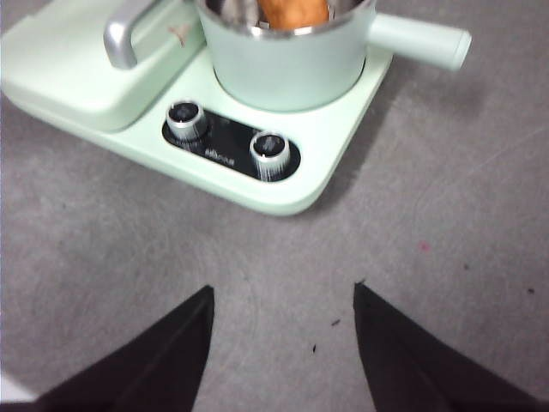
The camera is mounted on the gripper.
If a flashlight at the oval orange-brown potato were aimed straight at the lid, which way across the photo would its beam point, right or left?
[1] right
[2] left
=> 2
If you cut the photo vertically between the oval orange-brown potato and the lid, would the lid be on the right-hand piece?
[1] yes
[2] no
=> 2
